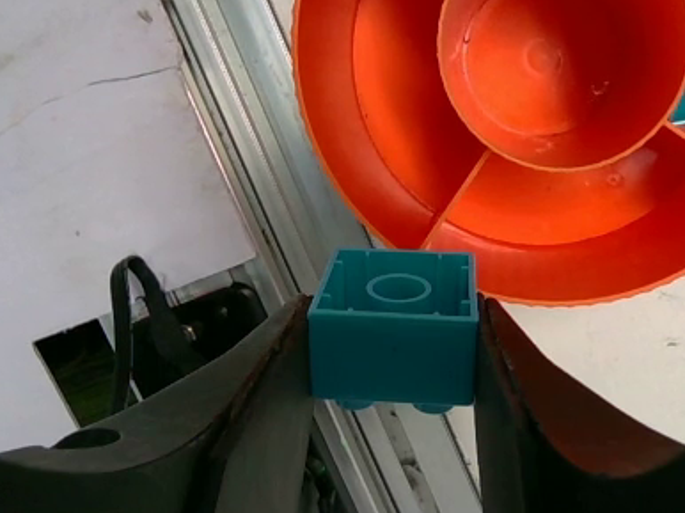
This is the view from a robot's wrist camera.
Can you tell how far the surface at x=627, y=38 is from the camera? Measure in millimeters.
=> The surface at x=627, y=38 sits about 212 millimeters away.
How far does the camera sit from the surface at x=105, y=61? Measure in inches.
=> I'd say 12.1 inches.
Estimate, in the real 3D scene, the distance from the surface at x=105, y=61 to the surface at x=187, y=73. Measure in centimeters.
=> Approximately 3.7 centimeters.
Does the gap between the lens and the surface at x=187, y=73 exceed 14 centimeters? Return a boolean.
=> true
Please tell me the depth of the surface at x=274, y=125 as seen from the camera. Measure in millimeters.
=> Its depth is about 304 millimeters.
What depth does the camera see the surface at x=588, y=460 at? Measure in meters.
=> Maybe 0.064 meters.
